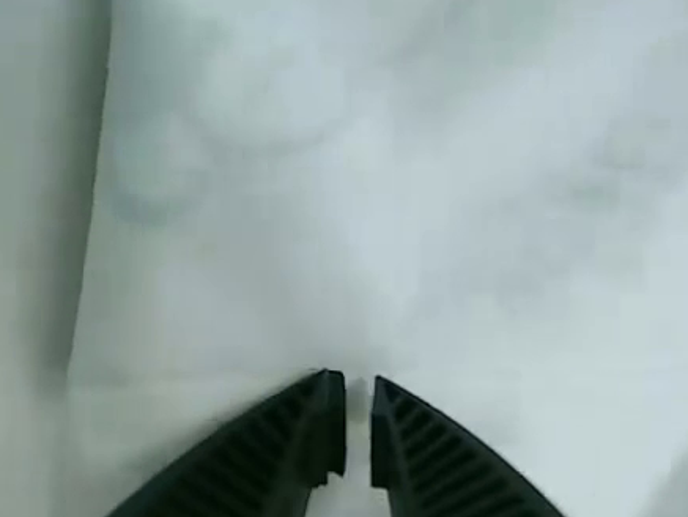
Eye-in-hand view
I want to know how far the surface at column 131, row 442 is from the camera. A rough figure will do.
Approximately 15 centimeters
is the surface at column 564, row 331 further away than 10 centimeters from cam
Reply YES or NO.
YES
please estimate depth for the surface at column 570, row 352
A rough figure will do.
Approximately 16 centimeters
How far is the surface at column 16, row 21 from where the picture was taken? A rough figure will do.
Approximately 14 centimeters
